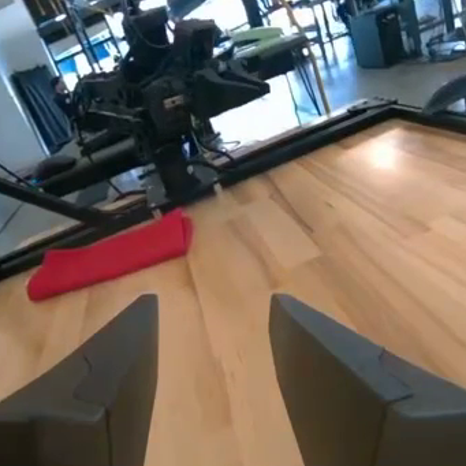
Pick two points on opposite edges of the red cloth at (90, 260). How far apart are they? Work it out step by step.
Physical span ≈ 24.7 cm
Edges: (29, 281), (192, 228)
Apparent span = sqrt((192 - 29)^2 + (281 - 228)^2) = 171 px
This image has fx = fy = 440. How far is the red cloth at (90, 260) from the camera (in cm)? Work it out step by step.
Distance = focal length * physical span / apparent span = 440 * 24.7 / 171 = 63.6 cm
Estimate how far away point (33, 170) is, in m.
1.145
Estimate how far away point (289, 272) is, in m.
0.444
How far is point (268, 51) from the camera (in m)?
0.993
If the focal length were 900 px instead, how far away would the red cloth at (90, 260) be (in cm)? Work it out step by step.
Distance = focal length * physical span / apparent span = 900 * 24.7 / 171 = 130.0 cm
